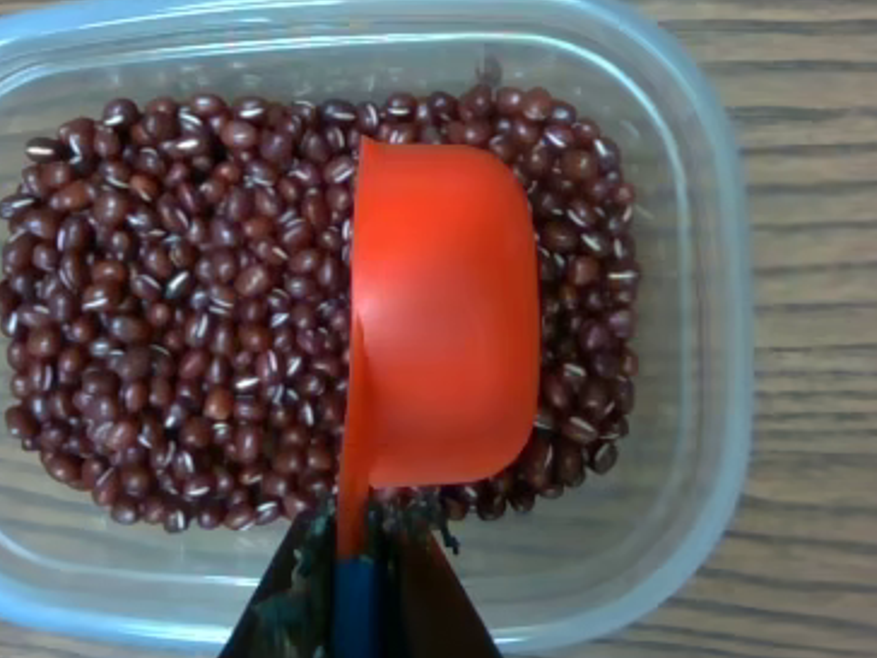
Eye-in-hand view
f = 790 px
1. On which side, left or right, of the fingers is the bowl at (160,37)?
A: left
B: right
A
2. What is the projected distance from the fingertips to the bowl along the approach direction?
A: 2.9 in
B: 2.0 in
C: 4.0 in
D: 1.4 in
A
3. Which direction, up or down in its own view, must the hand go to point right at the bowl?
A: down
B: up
B
